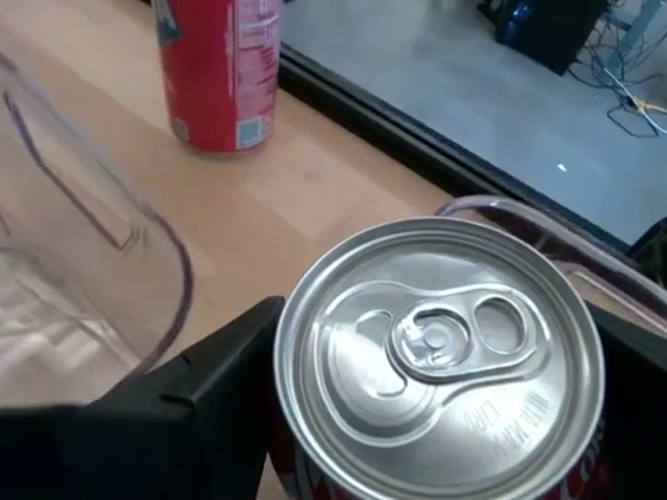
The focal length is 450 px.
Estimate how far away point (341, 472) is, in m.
0.063
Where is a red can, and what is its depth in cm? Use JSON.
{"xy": [224, 77], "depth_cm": 24.4}
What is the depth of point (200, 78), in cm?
24.3
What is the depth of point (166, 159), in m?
0.277
